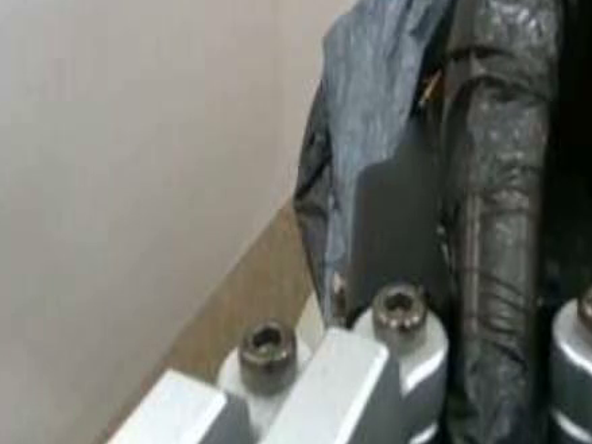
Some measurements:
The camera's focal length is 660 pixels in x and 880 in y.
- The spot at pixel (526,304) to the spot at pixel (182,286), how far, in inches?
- 17.6in.
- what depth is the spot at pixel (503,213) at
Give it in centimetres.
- 9.9cm.
